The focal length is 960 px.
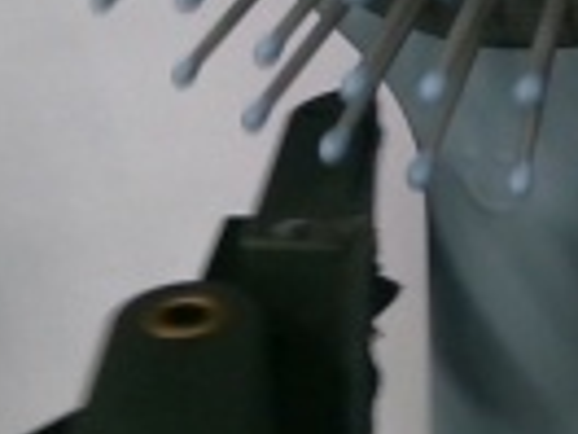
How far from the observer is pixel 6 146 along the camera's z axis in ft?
1.16

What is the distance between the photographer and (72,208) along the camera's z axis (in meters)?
0.34

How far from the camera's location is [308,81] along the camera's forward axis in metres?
0.36

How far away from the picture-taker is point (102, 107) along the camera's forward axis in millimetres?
358

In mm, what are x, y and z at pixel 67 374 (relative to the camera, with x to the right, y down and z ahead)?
(-67, 48, 313)

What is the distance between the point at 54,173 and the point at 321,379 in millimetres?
287

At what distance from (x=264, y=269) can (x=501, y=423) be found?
2.8cm

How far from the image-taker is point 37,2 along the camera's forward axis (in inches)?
15.03

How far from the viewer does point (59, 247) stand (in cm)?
33.4

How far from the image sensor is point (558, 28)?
76mm

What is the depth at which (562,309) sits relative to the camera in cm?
8.4

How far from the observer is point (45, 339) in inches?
12.56

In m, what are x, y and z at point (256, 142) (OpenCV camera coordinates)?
(-0.011, -0.027, 0.348)

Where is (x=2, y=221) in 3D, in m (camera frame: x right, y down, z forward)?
(-0.096, 0.000, 0.338)

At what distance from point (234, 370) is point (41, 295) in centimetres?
27.5
